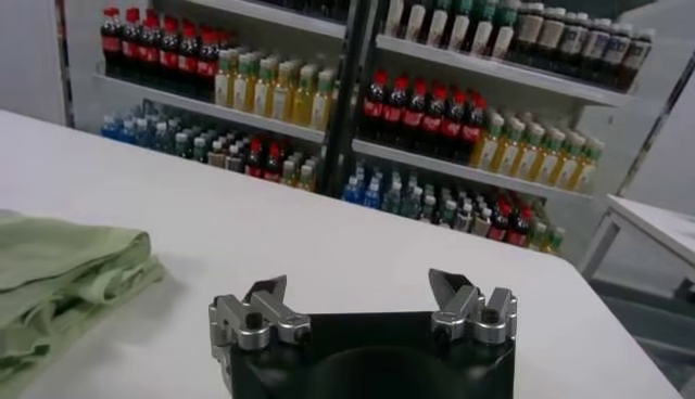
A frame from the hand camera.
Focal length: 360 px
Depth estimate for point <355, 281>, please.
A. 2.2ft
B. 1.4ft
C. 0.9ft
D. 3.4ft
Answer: B. 1.4ft
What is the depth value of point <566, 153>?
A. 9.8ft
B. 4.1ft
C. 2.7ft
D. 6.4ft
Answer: B. 4.1ft
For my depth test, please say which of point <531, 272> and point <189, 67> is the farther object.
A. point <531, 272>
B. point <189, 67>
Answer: B. point <189, 67>
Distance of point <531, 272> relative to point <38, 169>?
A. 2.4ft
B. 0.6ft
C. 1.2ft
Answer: A. 2.4ft
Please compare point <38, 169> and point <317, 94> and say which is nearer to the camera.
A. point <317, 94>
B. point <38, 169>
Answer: B. point <38, 169>
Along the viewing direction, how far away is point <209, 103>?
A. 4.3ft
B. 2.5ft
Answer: A. 4.3ft
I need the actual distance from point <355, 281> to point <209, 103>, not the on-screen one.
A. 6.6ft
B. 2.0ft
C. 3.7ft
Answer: C. 3.7ft
